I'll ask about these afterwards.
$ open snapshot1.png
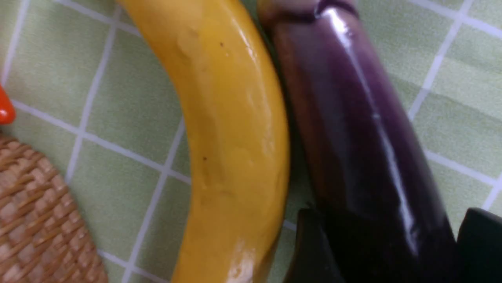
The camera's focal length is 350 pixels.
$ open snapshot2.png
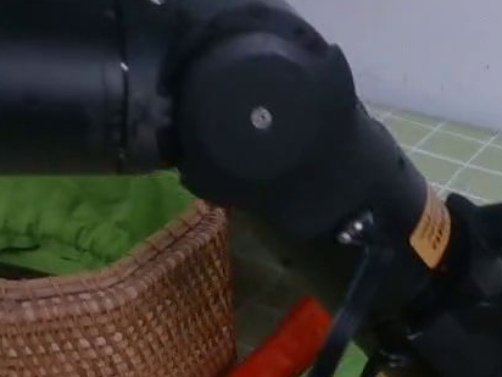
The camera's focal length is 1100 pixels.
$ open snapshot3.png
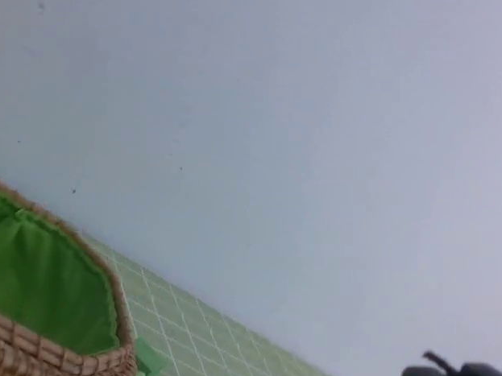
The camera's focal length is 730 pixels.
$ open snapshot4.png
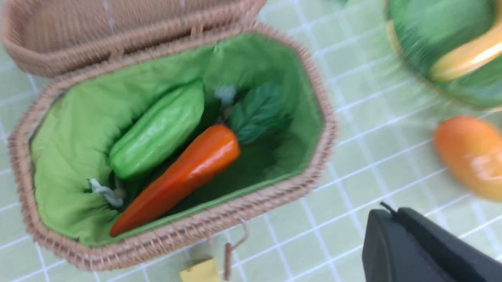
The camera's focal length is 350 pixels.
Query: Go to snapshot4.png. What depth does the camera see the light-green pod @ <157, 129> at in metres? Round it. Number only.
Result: 0.35
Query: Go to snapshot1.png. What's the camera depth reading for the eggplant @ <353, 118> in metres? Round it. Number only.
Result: 0.10
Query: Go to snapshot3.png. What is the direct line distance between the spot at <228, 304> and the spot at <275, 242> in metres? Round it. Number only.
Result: 0.11
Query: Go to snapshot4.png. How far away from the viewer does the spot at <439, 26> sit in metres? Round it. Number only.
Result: 0.48
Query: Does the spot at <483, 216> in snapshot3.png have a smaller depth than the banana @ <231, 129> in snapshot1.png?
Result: no
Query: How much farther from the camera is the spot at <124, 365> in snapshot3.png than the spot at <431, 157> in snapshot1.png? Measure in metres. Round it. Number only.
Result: 0.27
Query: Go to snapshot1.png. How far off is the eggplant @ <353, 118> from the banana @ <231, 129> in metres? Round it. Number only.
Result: 0.03
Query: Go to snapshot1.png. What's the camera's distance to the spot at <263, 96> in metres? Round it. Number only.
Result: 0.10
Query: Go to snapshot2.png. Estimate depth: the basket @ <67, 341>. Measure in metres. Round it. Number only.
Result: 0.56
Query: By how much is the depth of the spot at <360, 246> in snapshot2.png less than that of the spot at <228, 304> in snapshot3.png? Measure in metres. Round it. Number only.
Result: 0.61
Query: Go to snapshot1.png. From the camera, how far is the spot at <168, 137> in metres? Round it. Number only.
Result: 0.15
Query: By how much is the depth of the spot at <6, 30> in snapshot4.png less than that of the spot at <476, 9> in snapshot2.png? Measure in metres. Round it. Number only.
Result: 0.53
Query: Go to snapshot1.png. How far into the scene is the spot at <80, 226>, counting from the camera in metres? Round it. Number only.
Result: 0.15
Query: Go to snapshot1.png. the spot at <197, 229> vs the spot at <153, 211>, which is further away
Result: spot at <153, 211>
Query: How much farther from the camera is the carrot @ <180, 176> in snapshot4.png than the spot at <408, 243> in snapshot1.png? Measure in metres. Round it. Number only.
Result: 0.24
